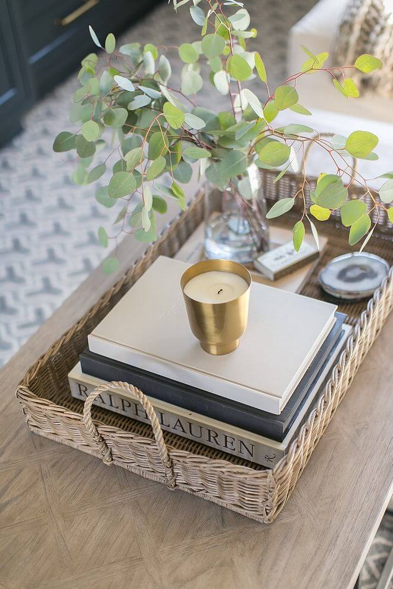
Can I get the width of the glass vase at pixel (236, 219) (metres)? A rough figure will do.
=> 0.1 m
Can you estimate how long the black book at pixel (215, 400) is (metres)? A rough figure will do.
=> 0.3 m
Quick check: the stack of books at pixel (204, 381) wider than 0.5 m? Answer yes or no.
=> No
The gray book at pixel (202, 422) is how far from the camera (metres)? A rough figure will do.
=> 1.3 m
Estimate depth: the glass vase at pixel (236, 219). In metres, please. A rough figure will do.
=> 1.6 m
